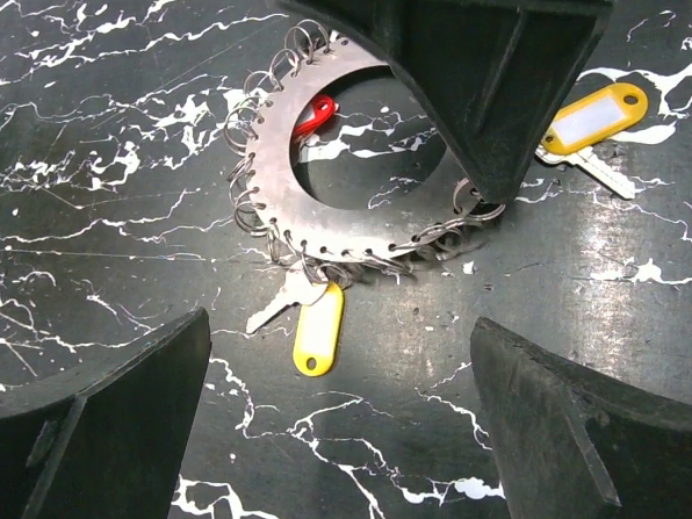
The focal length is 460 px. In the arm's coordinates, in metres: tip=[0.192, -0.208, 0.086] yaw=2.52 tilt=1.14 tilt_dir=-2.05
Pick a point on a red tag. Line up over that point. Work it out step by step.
Red tag: at (323, 107)
Spot straight below the gripper: (382, 344)
Offset right in the picture ≈ -0.030 m
Offset up in the picture ≈ 0.131 m
Picture right, in the arm's axes = (cos(yaw), sin(yaw)) = (cos(2.52), sin(2.52)) = (-0.813, 0.582)
Picture up, in the arm's axes = (-sin(yaw), cos(yaw)) = (-0.582, -0.813)
Move = offset right * picture right + offset up * picture up = -0.030 * (-0.813, 0.582) + 0.131 * (-0.582, -0.813) = (-0.052, -0.124) m
Goal = tip + move = (0.192, -0.208) + (-0.052, -0.124) = (0.140, -0.332) m
Length of the move = sqrt((-0.052)^2 + (-0.124)^2) = 0.134 m
Lined up to begin with (within 0.02 m)? 0.134 >= 0.02, so no
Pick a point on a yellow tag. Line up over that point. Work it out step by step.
Yellow tag: at (610, 110)
Spot straight below the gripper: (382, 344)
Offset right in the picture ≈ 0.109 m
Offset up in the picture ≈ 0.103 m
Picture right, in the arm's axes = (cos(yaw), sin(yaw)) = (cos(2.52), sin(2.52)) = (-0.813, 0.582)
Picture up, in the arm's axes = (-sin(yaw), cos(yaw)) = (-0.582, -0.813)
Move = offset right * picture right + offset up * picture up = 0.109 * (-0.813, 0.582) + 0.103 * (-0.582, -0.813) = (-0.149, -0.020) m
Goal = tip + move = (0.192, -0.208) + (-0.149, -0.020) = (0.043, -0.228) m
Length of the move = sqrt((-0.149)^2 + (-0.020)^2) = 0.150 m
Lined up to begin with (within 0.02 m)? 0.150 >= 0.02, so no
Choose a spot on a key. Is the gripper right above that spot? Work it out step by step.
Key: at (584, 159)
Spot straight below the gripper: (382, 344)
Offset right in the picture ≈ 0.097 m
Offset up in the picture ≈ 0.082 m
Picture right, in the arm's axes = (cos(yaw), sin(yaw)) = (cos(2.52), sin(2.52)) = (-0.813, 0.582)
Picture up, in the arm's axes = (-sin(yaw), cos(yaw)) = (-0.582, -0.813)
Move = offset right * picture right + offset up * picture up = 0.097 * (-0.813, 0.582) + 0.082 * (-0.582, -0.813) = (-0.127, -0.010) m
Goal = tip + move = (0.192, -0.208) + (-0.127, -0.010) = (0.065, -0.218) m
Length of the move = sqrt((-0.127)^2 + (-0.010)^2) = 0.127 m
Lined up (within 0.02 m)? 0.127 >= 0.02, so no
